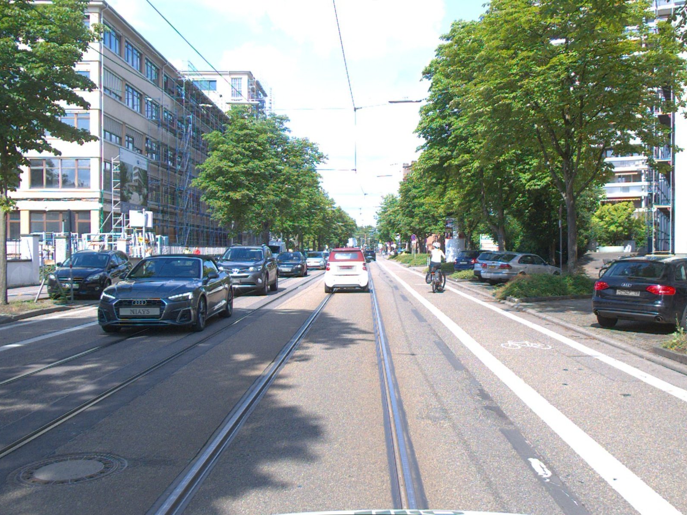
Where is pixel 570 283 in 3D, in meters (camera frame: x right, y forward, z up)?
(8.06, 24.35, -0.88)

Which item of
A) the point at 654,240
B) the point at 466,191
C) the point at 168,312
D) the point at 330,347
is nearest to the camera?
the point at 330,347

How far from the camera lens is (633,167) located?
248 ft

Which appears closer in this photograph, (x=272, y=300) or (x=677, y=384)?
(x=677, y=384)

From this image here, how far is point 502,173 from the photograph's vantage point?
35.8m

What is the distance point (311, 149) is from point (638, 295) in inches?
2004

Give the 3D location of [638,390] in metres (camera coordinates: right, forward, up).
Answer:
(3.34, 7.73, -1.44)

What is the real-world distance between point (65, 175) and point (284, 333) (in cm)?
6165

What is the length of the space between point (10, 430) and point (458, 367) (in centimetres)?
531

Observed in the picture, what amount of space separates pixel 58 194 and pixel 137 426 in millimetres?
57430

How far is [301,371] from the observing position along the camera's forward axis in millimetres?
8840

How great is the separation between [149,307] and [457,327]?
5.88 metres

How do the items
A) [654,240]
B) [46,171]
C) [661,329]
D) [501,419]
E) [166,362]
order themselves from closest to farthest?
[501,419]
[166,362]
[661,329]
[654,240]
[46,171]

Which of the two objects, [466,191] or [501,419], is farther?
[466,191]

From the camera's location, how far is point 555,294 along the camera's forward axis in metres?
22.7

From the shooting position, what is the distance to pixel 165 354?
10.3 metres

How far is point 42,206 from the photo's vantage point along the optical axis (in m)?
58.9

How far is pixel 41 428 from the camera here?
6142 millimetres

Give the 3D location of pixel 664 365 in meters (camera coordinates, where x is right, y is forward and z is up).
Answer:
(4.46, 9.48, -1.43)

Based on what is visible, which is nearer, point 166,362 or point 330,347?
point 166,362

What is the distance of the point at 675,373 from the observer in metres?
8.81

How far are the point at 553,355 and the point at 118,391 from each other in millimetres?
6193

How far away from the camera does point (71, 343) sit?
11.7 m
